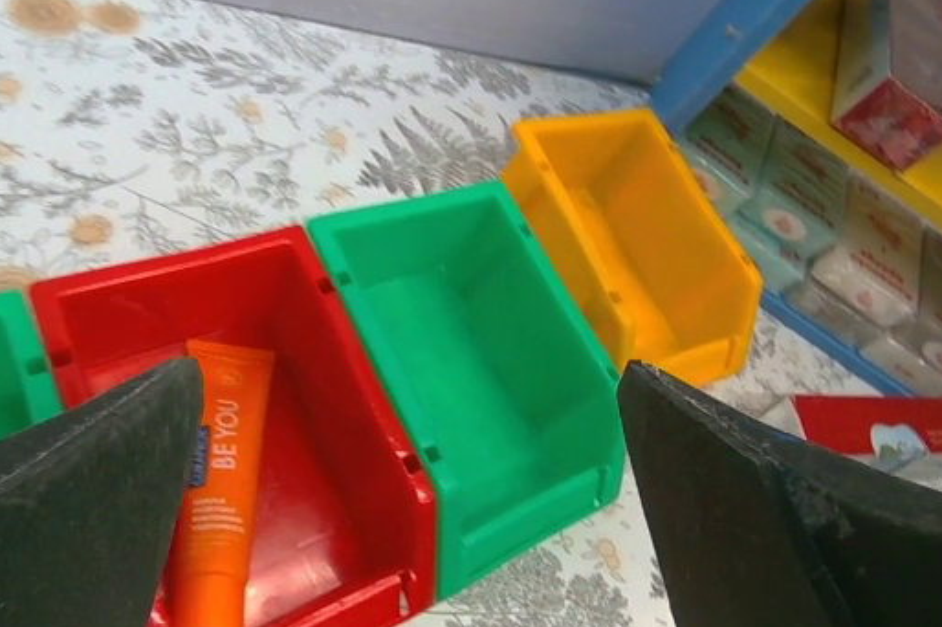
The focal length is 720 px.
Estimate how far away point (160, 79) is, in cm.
44.8
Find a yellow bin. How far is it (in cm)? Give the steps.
Pixel: (666, 286)
Edge pixels: (556, 118), (725, 375)
Span in the image = √((725 - 556)² + (375 - 118)²) = 308 px
Real span ≈ 19.4 cm
Distance from the camera = focal length · real span / span in the image = 720 · 19.4 / 308 = 45.4 cm
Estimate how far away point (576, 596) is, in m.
0.38
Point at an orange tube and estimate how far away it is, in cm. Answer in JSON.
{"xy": [215, 528], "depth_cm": 29.5}
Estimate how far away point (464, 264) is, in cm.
42.7
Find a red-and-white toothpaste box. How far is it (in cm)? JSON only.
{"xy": [906, 437], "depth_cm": 46.3}
